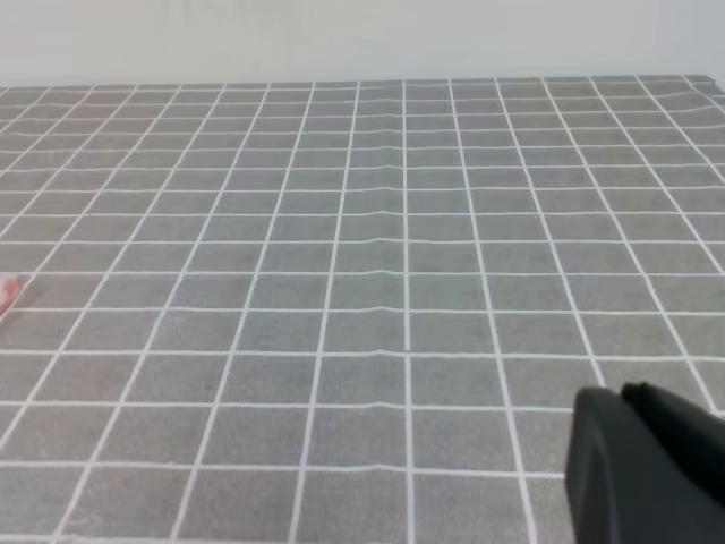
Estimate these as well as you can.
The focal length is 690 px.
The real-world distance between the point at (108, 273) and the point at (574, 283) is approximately 0.28 meters.
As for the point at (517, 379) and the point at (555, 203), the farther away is the point at (555, 203).
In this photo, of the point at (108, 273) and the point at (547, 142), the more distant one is the point at (547, 142).
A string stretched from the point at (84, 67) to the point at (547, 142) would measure 0.48 meters.
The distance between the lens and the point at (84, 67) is 0.72 meters.
